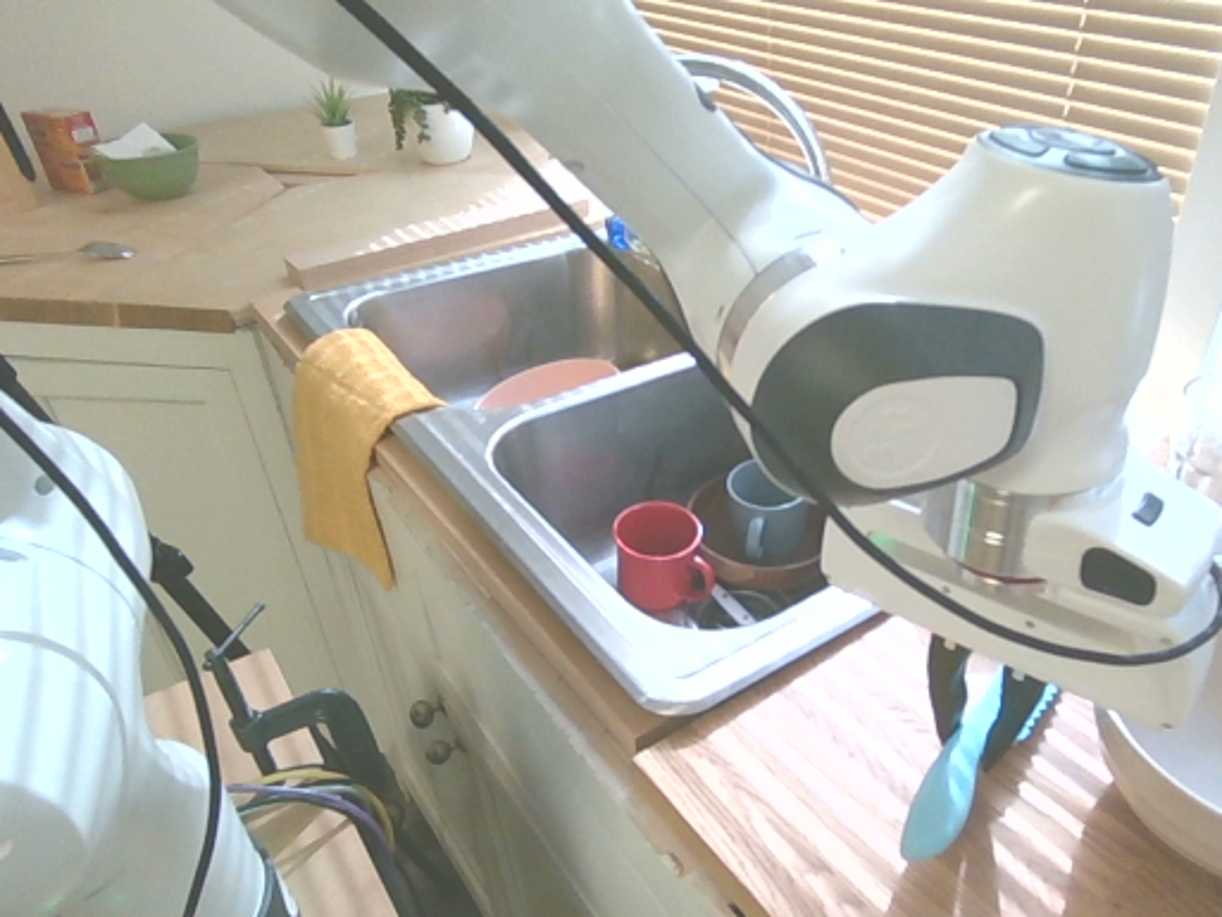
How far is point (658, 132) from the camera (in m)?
0.371
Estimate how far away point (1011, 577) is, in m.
0.429
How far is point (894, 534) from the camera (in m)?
0.481
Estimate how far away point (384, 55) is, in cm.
24.7
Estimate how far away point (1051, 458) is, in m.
0.377
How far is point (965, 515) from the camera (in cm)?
40.7
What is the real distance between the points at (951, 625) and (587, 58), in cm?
31.5
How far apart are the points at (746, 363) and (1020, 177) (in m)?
0.113
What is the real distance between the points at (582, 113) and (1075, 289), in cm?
19.4
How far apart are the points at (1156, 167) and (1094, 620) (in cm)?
19.8
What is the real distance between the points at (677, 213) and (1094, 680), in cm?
28.8
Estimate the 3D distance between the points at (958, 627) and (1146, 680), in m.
0.093
